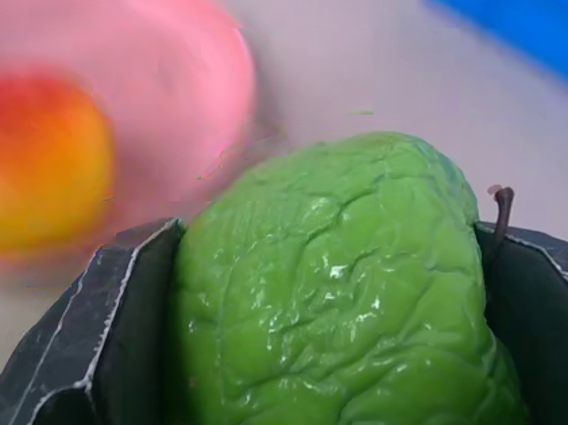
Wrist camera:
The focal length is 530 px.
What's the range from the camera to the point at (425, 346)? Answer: 0.071 metres
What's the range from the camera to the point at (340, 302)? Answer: 0.072 metres
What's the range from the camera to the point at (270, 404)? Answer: 0.070 metres
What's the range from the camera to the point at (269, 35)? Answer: 0.311 metres
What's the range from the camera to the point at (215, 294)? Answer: 0.077 metres
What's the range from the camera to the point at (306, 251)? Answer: 0.075 metres
